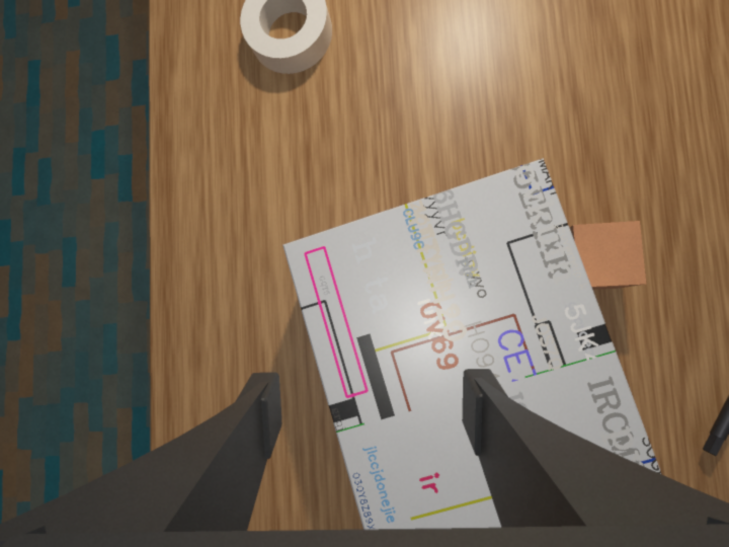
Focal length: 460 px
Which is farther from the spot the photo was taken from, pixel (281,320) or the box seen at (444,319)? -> Pixel (281,320)
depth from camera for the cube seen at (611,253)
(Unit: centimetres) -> 24.2 cm
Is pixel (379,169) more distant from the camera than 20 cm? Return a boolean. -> True
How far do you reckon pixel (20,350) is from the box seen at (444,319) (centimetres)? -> 154.7 cm
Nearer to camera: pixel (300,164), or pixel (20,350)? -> Pixel (300,164)
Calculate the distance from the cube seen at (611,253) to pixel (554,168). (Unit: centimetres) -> 7.0 cm
